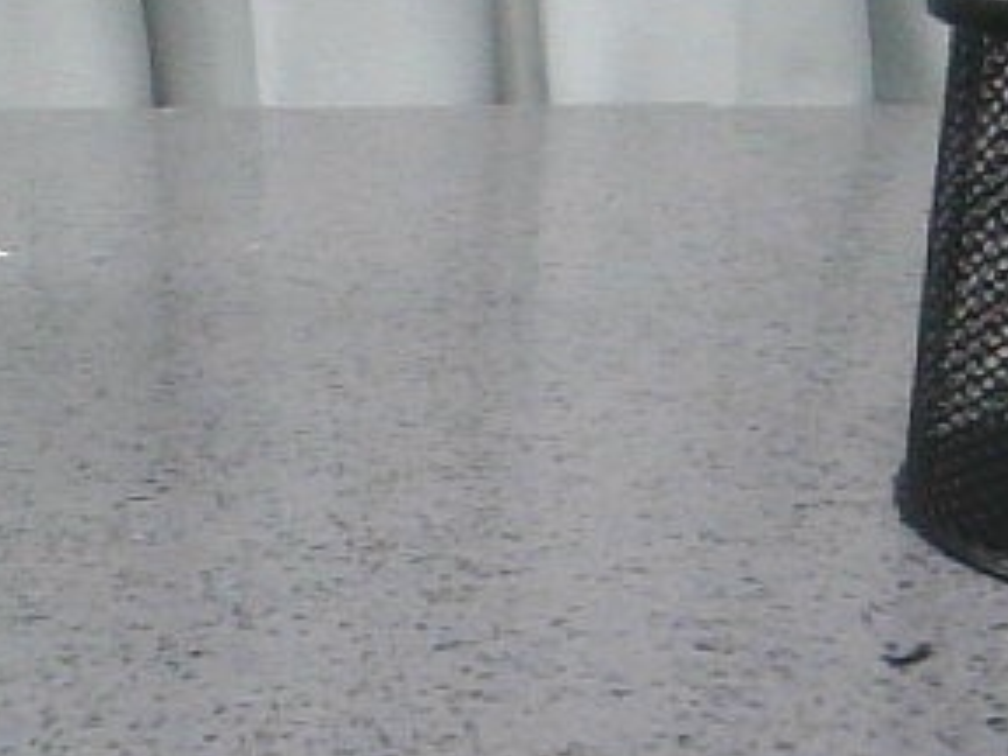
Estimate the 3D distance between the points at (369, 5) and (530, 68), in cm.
9.0
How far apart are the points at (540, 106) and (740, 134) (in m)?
0.096
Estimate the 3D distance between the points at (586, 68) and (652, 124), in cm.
3.4
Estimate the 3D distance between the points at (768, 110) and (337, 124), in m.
0.168
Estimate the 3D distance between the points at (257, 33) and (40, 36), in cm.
8.3
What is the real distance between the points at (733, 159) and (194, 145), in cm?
22.5
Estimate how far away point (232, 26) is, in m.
0.698
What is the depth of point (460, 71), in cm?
67.6
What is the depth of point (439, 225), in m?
0.696
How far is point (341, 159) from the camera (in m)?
0.683
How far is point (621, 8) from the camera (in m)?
0.660
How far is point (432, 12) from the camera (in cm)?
66.3
